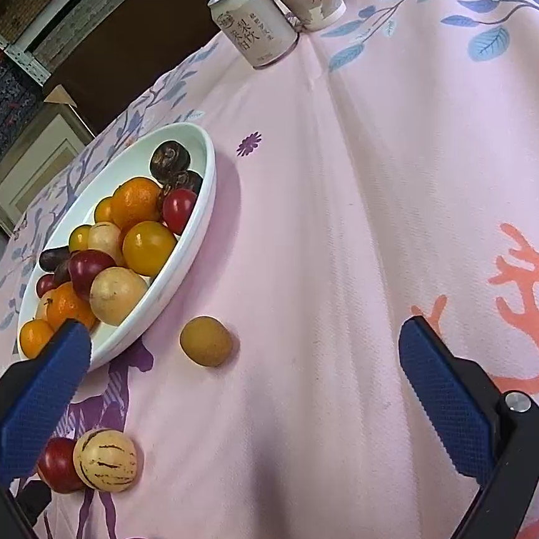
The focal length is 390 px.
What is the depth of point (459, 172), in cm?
16.0
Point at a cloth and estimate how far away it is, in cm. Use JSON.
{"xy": [401, 193], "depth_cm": 18.0}
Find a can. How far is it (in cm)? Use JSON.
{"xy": [254, 21], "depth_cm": 35.6}
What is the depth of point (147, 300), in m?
0.212
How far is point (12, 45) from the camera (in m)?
1.047
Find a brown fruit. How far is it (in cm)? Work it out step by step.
Pixel: (205, 341)
Opposite edges: (187, 322), (228, 362)
Apparent size = √((228 − 187)² + (362 − 322)²) = 57 px
Physical size ≈ 3.0 cm
Depth = focal length × physical size / apparent size = 390 × 3.0 / 57 = 20.5 cm
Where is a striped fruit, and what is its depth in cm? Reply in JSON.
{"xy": [105, 462], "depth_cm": 16.9}
